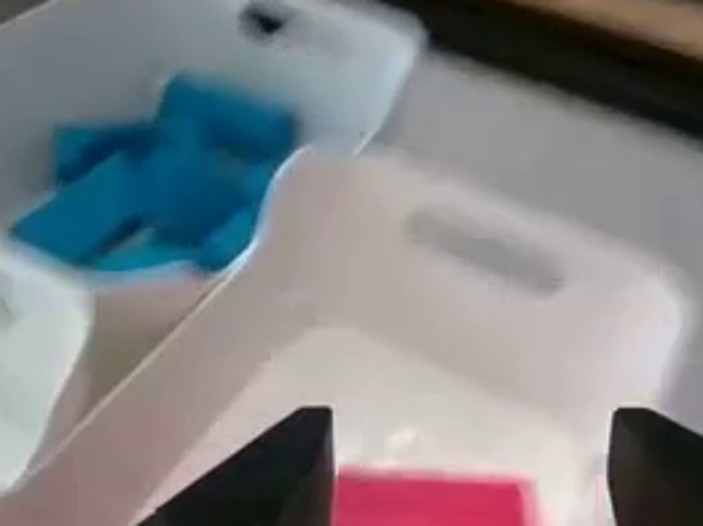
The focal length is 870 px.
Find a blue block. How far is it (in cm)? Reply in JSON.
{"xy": [87, 216], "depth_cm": 34.2}
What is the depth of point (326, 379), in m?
0.324
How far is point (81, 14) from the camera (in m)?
0.365
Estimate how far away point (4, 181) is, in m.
0.361
